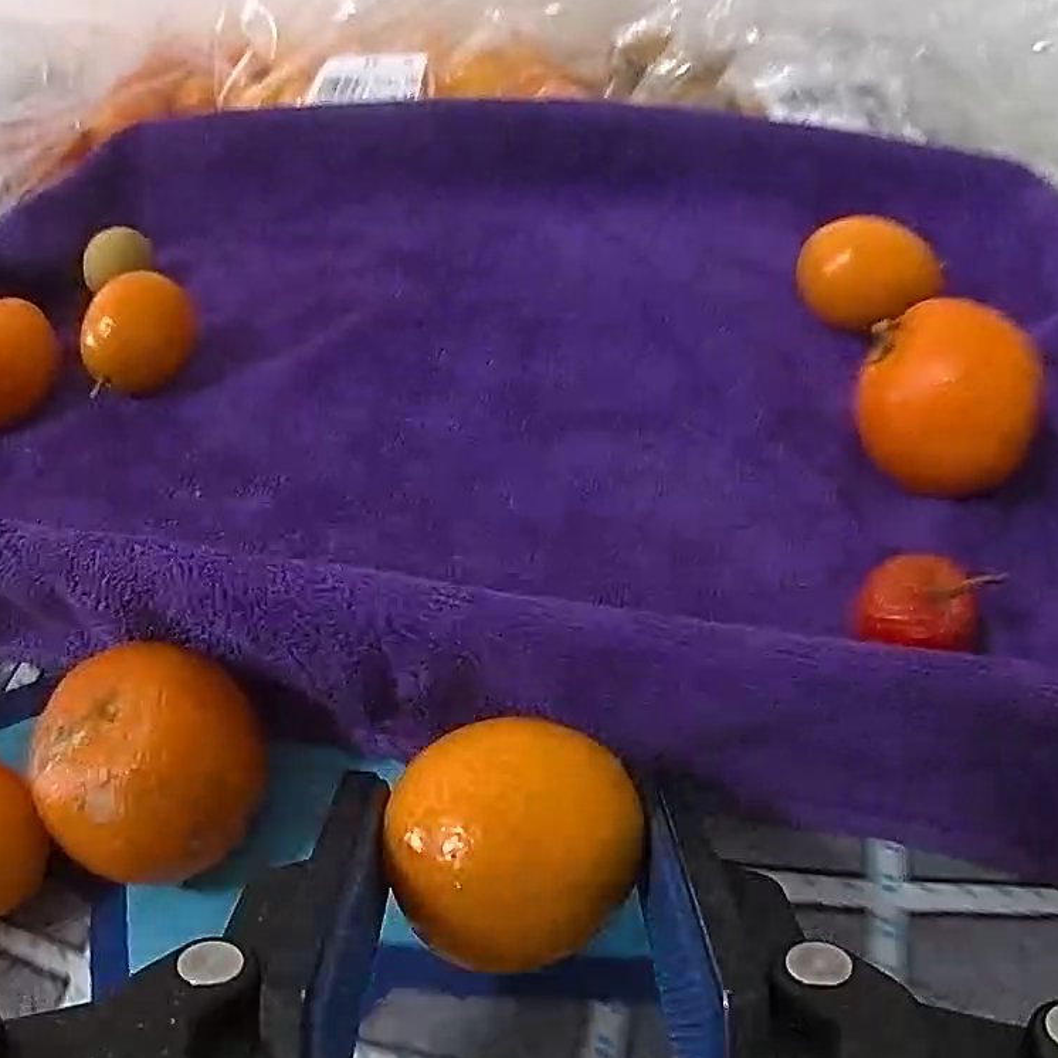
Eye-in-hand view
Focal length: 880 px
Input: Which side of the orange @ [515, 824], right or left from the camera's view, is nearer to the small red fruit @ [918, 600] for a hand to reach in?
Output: right
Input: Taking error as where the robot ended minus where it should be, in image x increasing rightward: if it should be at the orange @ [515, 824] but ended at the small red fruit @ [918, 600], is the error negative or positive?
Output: positive
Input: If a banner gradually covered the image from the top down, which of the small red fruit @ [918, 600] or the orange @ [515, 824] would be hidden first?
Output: the small red fruit
